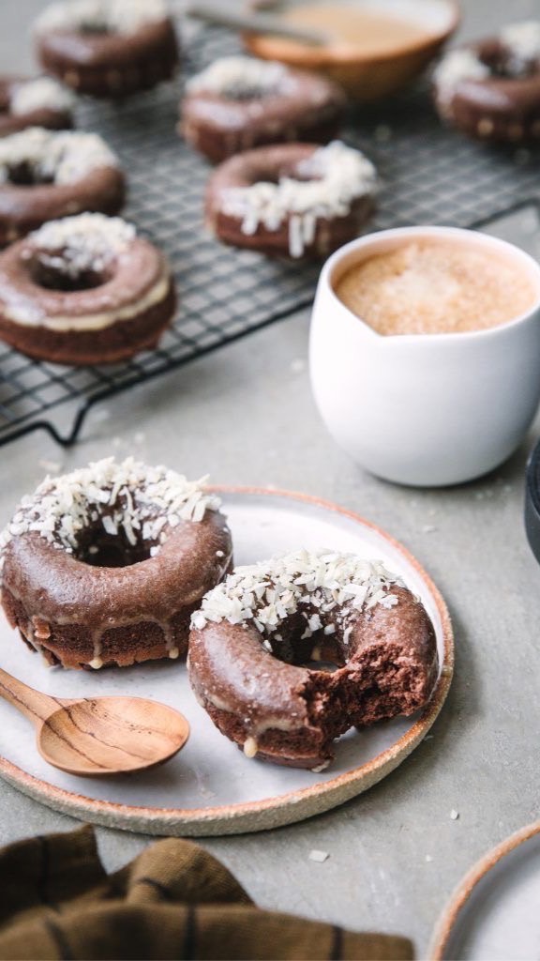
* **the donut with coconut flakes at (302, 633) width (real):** 7.8 centimetres
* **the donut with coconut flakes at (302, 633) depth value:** 52.0 centimetres
